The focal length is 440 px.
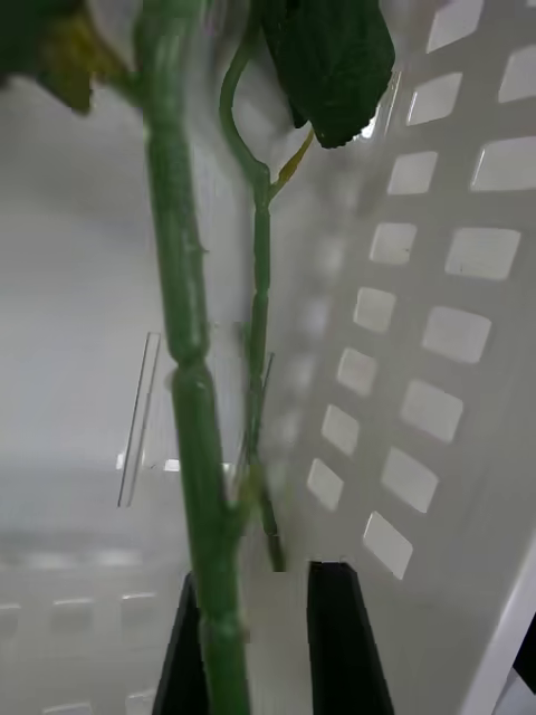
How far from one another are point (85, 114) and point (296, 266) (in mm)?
88

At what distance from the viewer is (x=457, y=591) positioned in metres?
0.125

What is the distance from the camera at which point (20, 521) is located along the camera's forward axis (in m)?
0.164

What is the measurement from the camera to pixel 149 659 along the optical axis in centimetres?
15.6

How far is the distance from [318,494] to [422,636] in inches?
2.50

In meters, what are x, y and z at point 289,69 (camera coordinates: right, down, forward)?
(0.008, -0.080, 0.120)

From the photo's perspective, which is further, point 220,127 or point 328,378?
point 328,378

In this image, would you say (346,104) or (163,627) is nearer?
(346,104)

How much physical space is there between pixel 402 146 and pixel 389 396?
0.091 metres

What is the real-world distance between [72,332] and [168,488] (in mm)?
75

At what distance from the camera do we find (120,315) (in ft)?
0.512

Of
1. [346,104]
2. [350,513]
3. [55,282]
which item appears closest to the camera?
[346,104]

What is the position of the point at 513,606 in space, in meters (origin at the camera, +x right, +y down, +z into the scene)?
(0.066, 0.065, 0.114)

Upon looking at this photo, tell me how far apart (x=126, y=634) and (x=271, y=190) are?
0.174 meters

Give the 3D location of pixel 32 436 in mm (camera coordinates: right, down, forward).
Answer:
(-82, 28, 157)

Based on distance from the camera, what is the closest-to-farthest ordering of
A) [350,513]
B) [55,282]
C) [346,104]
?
1. [346,104]
2. [55,282]
3. [350,513]

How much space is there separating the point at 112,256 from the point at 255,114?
0.070 metres

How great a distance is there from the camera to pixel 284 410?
19.0cm

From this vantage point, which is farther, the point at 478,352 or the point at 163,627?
the point at 163,627

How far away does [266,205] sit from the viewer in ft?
0.534

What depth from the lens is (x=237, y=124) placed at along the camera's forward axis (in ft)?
0.498

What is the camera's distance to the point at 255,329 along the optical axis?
17.5cm

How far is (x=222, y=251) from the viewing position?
0.162 meters
